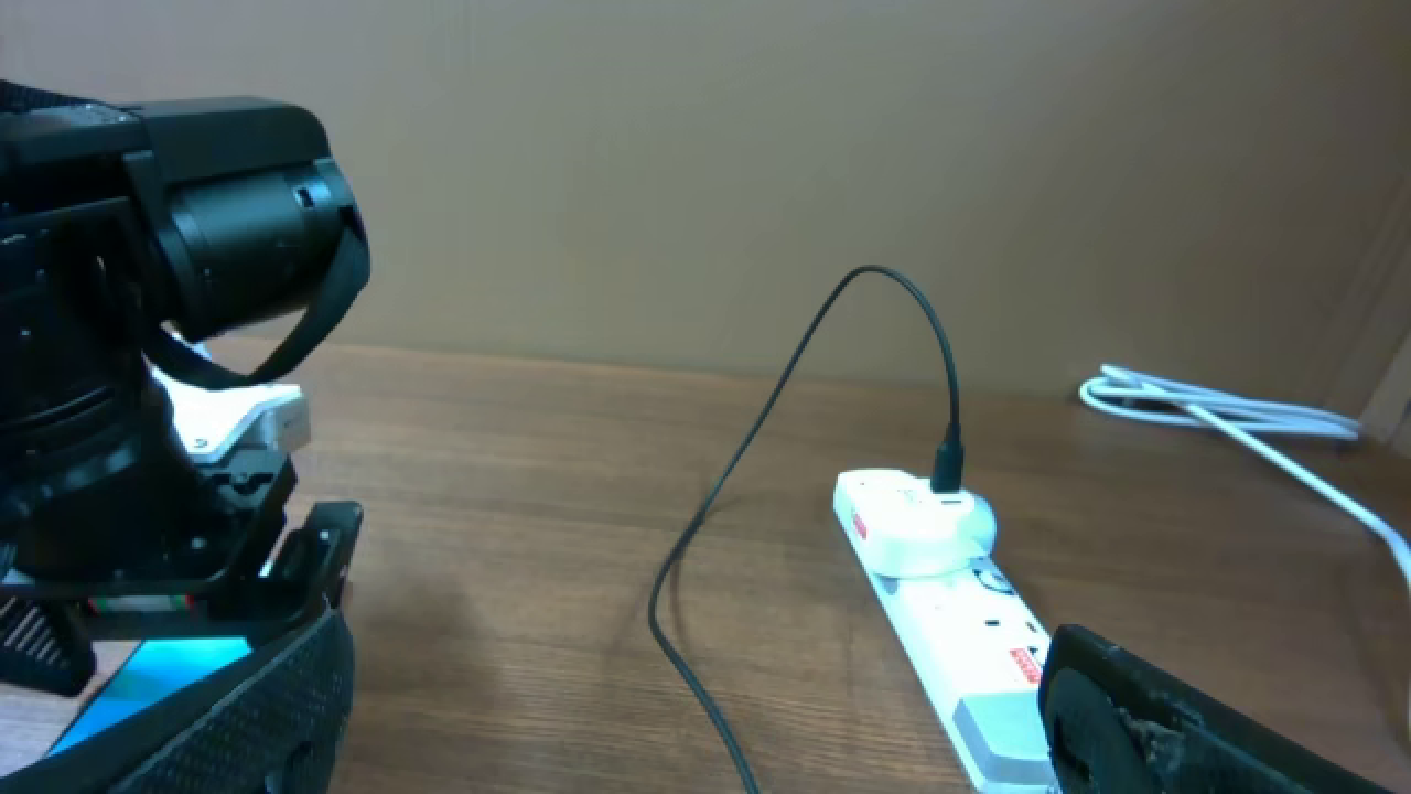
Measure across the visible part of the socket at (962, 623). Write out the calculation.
Physical size ≈ 6.4 cm
Opposite edges: (906, 652), (1018, 596)
Size in pixels = √((1018 - 906)² + (652 - 596)²) = 125 px
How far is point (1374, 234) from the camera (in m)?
0.59
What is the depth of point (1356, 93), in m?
0.54
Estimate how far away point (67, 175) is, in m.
0.19
